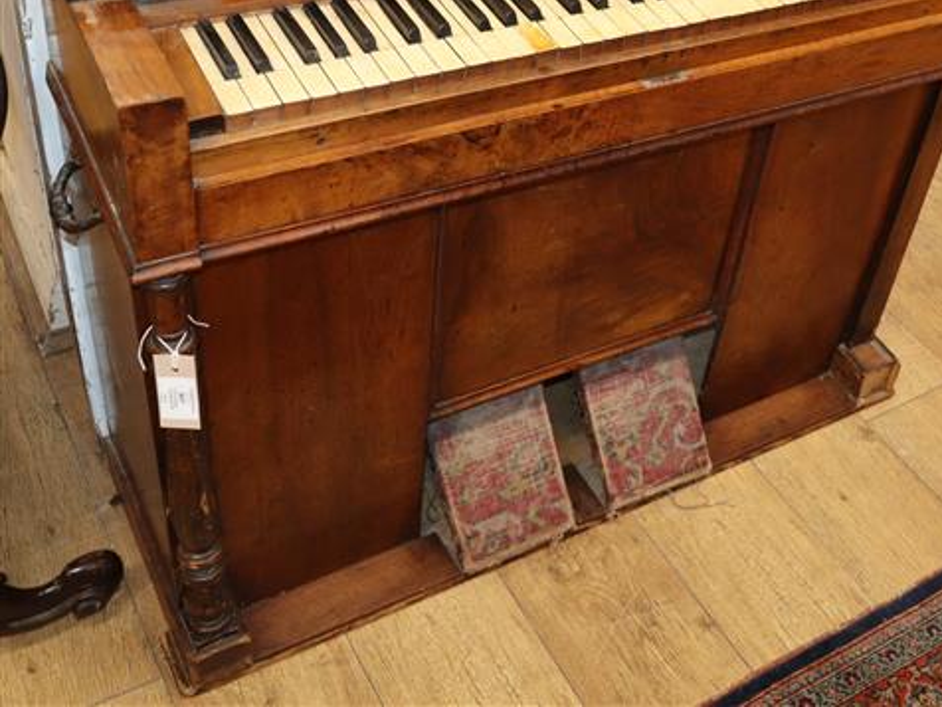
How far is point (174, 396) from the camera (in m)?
1.457
